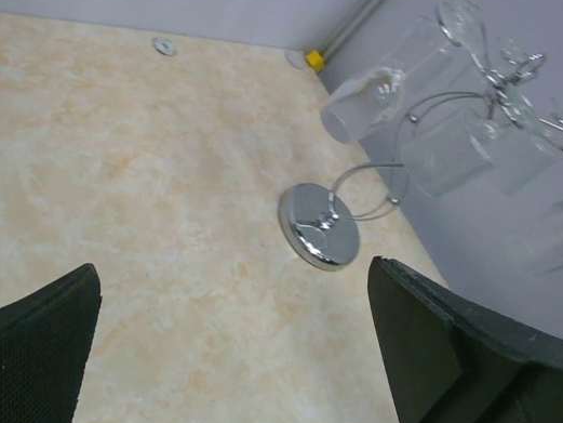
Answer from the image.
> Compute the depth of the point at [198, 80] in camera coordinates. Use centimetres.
75.0 cm.
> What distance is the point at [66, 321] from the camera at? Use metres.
0.112 m or so.
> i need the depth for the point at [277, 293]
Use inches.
Roughly 24.4 in.
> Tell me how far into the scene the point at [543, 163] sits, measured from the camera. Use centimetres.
Depth: 59.4 cm.
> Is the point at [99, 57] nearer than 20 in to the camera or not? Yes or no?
No
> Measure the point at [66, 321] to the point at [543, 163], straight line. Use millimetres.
About 613 mm apart.
